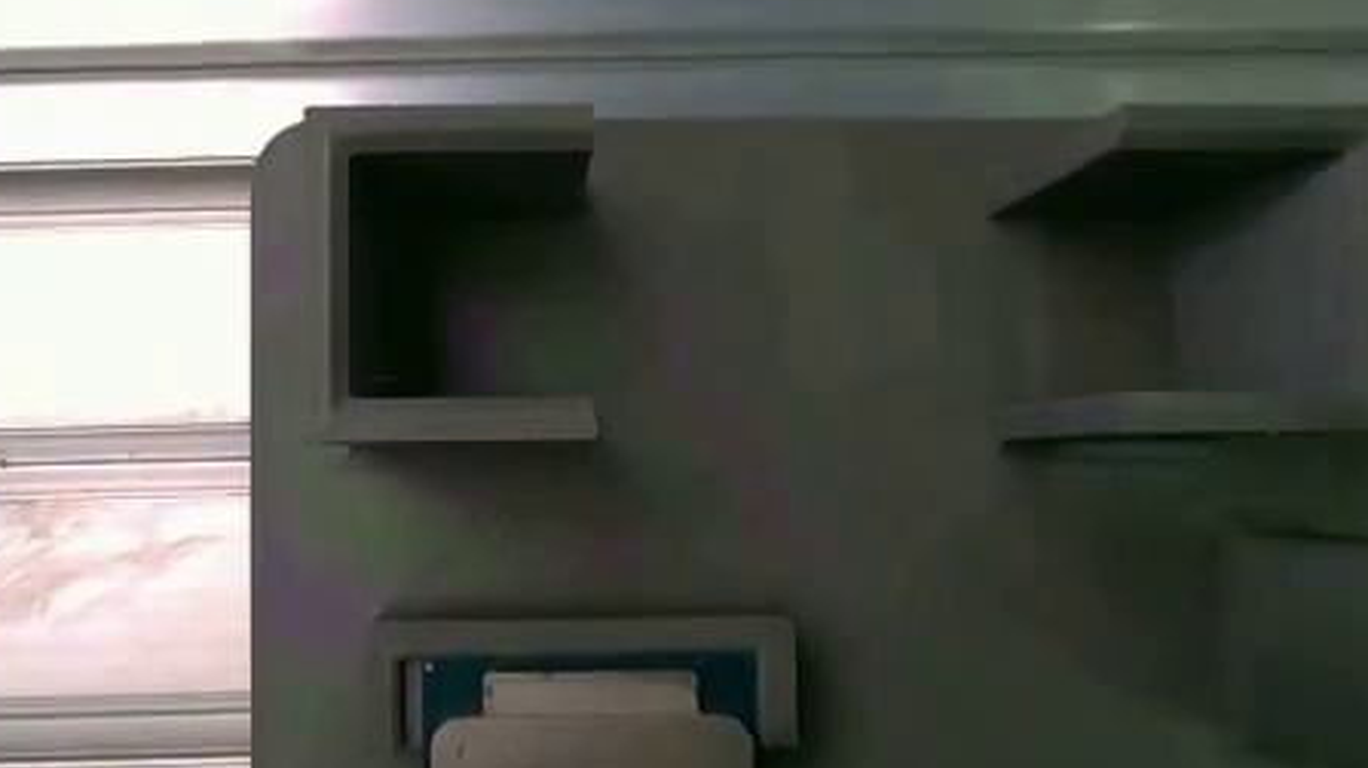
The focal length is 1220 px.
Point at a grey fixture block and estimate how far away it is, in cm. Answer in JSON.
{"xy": [1207, 255], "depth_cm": 16.8}
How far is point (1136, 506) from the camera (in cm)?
17.7
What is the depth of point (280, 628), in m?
0.175
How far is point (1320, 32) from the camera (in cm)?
18.7
